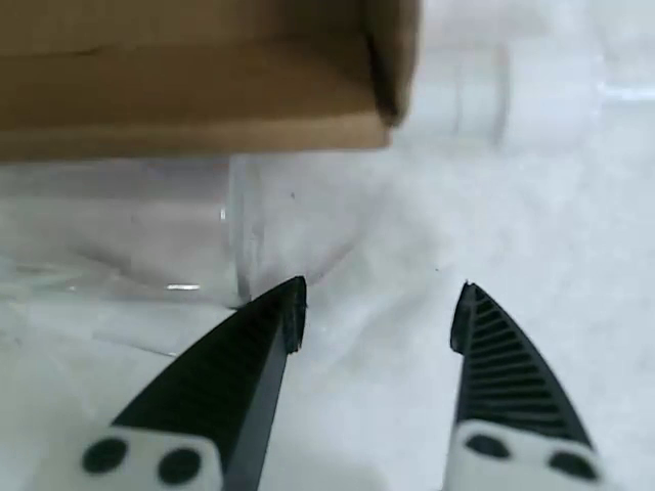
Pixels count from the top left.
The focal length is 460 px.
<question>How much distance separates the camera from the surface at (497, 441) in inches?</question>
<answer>3.2</answer>
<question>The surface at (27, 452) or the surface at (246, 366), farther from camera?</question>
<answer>surface at (27, 452)</answer>
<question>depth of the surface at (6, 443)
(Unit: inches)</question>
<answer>7.5</answer>
